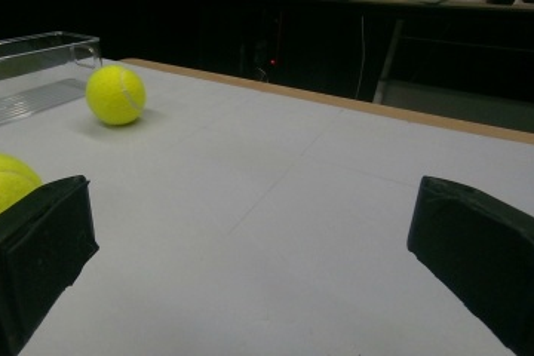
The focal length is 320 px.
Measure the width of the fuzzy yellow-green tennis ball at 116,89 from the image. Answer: Approximately 6.3 centimetres.
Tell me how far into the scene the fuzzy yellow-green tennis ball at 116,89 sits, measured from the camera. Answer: Approximately 34.4 centimetres.
